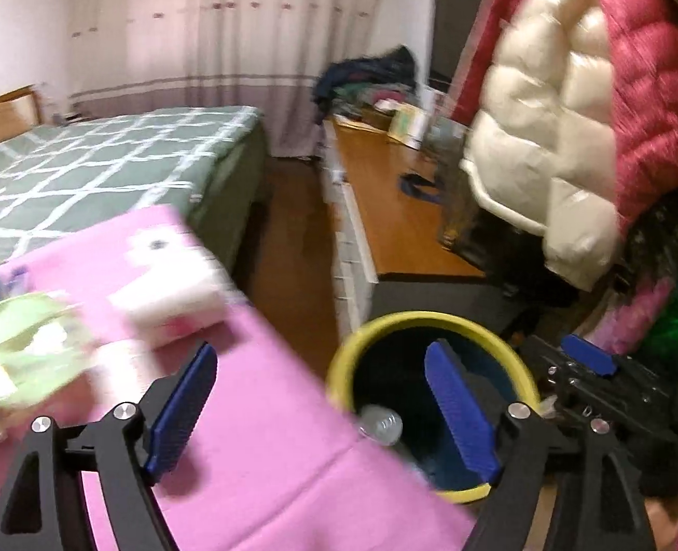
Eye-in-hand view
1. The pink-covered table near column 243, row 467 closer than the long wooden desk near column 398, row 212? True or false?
true
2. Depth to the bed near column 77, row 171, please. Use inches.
36.6 inches
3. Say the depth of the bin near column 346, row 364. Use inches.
12.3 inches
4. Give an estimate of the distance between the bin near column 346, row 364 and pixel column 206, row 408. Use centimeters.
14.9 centimeters
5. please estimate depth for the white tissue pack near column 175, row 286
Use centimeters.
22.8 centimeters
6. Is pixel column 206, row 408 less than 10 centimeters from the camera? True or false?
false
